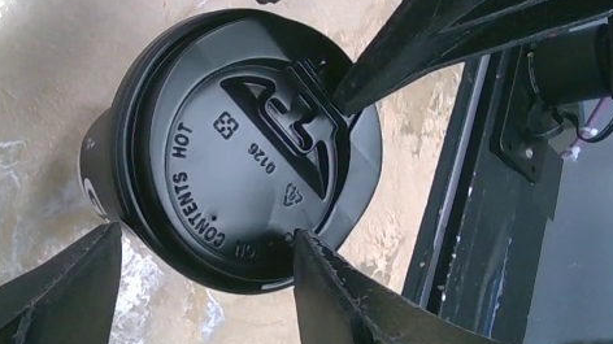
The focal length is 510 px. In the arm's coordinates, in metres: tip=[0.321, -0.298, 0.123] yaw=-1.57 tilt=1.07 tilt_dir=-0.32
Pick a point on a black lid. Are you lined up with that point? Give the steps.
Black lid: pixel (246, 153)
Going straight down, the gripper lands at: (205, 238)
Gap right in the image ≈ 0.010 m
Gap up in the image ≈ 0.024 m
Image right, in the arm's axes = (cos(yaw), sin(yaw)) = (cos(-1.57), sin(-1.57)) = (0.001, -1.000)
Image up, in the arm's axes = (-sin(yaw), cos(yaw)) = (1.000, 0.001)
Move = gap right × image right + gap up × image up = 0.010 × (0.001, -1.000) + 0.024 × (1.000, 0.001) = (0.024, -0.010) m
New position = tip + move = (0.321, -0.298) + (0.024, -0.010) = (0.345, -0.308) m
Length of the move = √(0.024² + (-0.010)²) = 0.026 m
Lined up (within 0.02 m)? 0.026 ≥ 0.02, so no
